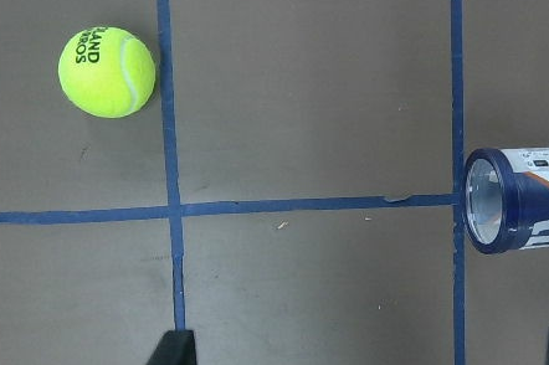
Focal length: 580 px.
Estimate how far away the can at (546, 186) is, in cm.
36.7
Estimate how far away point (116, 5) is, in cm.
46.0
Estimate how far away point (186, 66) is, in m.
0.467
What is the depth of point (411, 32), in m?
0.482
